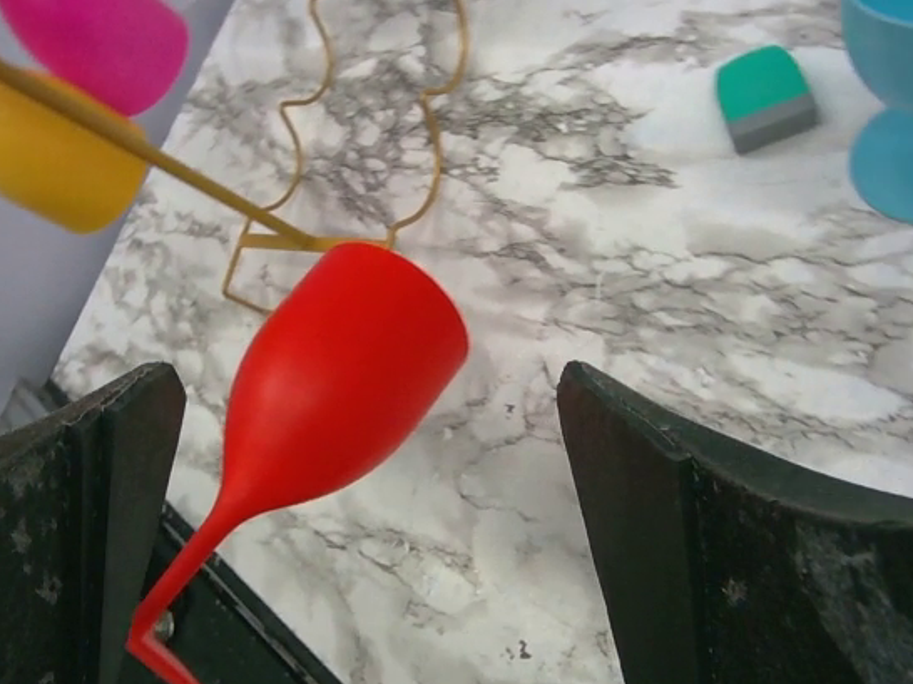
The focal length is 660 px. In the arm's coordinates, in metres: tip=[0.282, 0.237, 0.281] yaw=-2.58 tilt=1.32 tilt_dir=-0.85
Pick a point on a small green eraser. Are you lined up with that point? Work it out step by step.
Small green eraser: at (766, 102)
Going straight down, the gripper lands at: (652, 491)
Gap right in the image ≈ 0.101 m
Gap up in the image ≈ 0.196 m
Image right, in the arm's axes = (cos(yaw), sin(yaw)) = (cos(-2.58), sin(-2.58)) = (-0.846, -0.533)
Image up, in the arm's axes = (-sin(yaw), cos(yaw)) = (0.533, -0.846)
Move = gap right × image right + gap up × image up = 0.101 × (-0.846, -0.533) + 0.196 × (0.533, -0.846) = (0.019, -0.220) m
New position = tip + move = (0.282, 0.237) + (0.019, -0.220) = (0.301, 0.017) m
Length of the move = √(0.019² + (-0.220)²) = 0.221 m
Lined up (within 0.02 m)? 0.221 ≥ 0.02, so no
